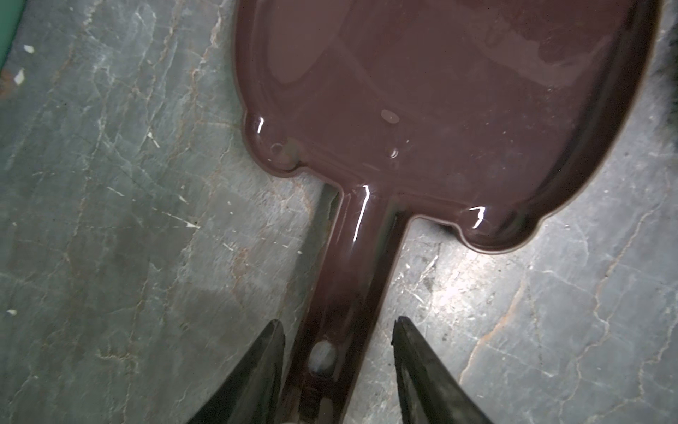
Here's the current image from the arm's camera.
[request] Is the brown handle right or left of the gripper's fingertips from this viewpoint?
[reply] right
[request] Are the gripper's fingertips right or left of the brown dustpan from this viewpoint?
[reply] left
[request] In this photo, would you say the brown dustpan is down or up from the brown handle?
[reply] up
